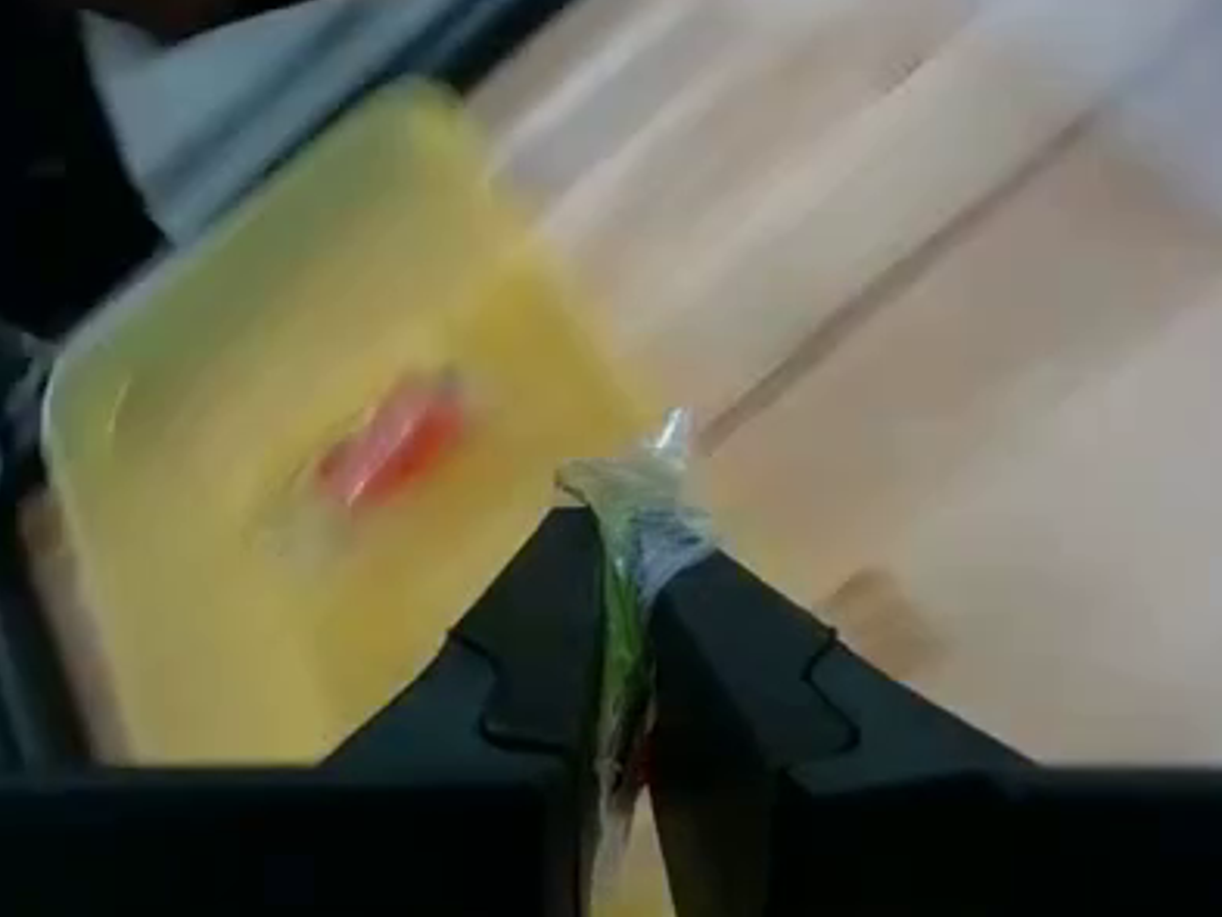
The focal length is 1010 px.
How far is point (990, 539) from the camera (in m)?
0.210
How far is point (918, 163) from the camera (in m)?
0.244
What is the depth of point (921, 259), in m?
0.236
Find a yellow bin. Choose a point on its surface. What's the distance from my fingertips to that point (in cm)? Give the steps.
Where the fingertips would meet: at (615, 554), depth ≈ 11.0 cm
Yellow bin: at (275, 607), depth ≈ 27.3 cm
Ahead = object depth - fingertip depth = 27.3 - 11.0 = 16.3 cm
Right of the fingertips ≈ -7.7 cm
Down from the fingertips ≈ 4.3 cm
Distance = √(ahead² + right² + down²) = √(16.3² + (-7.7)² + 4.3²) = 18.5 cm
